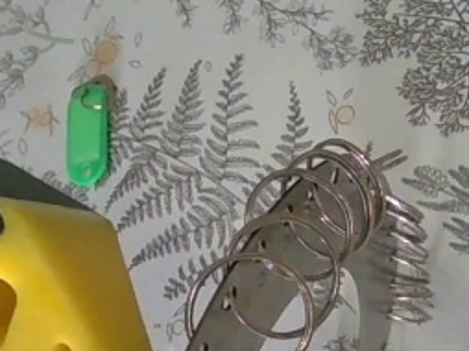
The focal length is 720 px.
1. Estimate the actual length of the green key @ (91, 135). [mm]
approx. 51 mm
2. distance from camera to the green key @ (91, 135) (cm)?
approx. 32.3 cm
